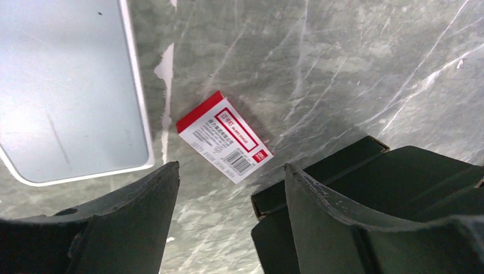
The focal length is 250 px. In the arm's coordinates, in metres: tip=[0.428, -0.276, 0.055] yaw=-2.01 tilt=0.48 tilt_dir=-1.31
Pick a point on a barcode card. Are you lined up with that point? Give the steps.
Barcode card: pixel (214, 128)
Where the gripper would land: (219, 145)
Error right in the image ≈ -0.002 m
Error up in the image ≈ 0.014 m
Image right, in the arm's axes = (cos(yaw), sin(yaw)) = (cos(-2.01), sin(-2.01)) = (-0.425, -0.905)
Image up, in the arm's axes = (-sin(yaw), cos(yaw)) = (0.905, -0.425)
Move = error right × image right + error up × image up = -0.002 × (-0.425, -0.905) + 0.014 × (0.905, -0.425) = (0.014, -0.004) m
Target = tip + move = (0.428, -0.276) + (0.014, -0.004) = (0.442, -0.280) m
Length of the move = √(0.014² + (-0.004)²) = 0.015 m
Lined up (within 0.02 m)? 0.015 < 0.02, so yes
